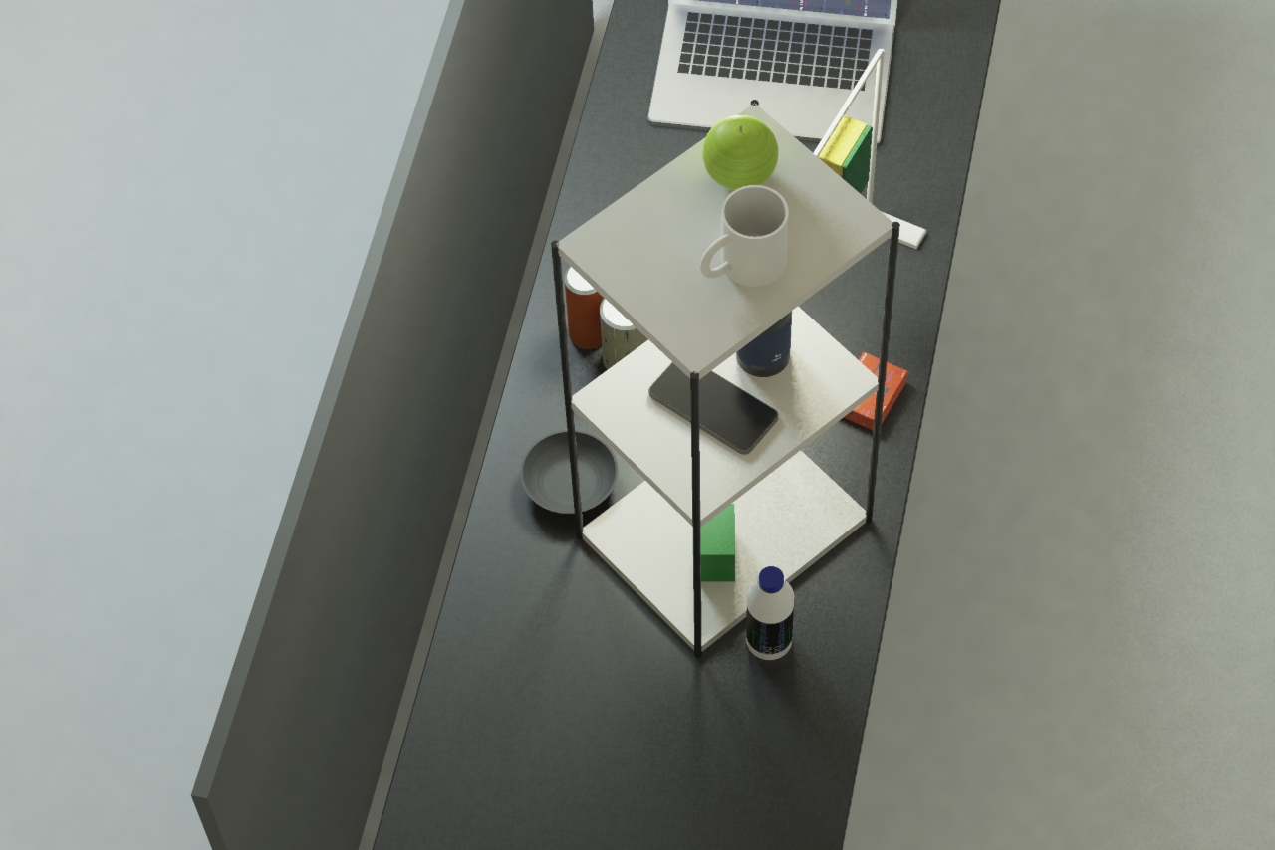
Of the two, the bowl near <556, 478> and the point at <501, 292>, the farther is the point at <501, 292>.
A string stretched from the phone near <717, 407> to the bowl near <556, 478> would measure 0.40 metres.
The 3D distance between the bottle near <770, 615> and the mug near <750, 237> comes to 0.61 metres.
